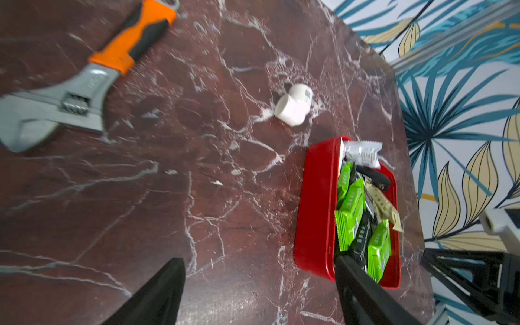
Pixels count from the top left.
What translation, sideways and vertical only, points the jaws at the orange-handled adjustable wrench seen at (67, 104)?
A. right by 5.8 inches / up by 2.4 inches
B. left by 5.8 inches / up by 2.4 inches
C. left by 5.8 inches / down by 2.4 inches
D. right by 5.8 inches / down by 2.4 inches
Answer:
B. left by 5.8 inches / up by 2.4 inches
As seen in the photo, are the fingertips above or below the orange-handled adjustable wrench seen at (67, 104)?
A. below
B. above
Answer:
A. below
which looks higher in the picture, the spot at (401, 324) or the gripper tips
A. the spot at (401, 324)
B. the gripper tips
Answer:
B. the gripper tips
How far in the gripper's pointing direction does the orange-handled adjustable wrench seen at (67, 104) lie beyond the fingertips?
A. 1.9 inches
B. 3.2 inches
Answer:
B. 3.2 inches
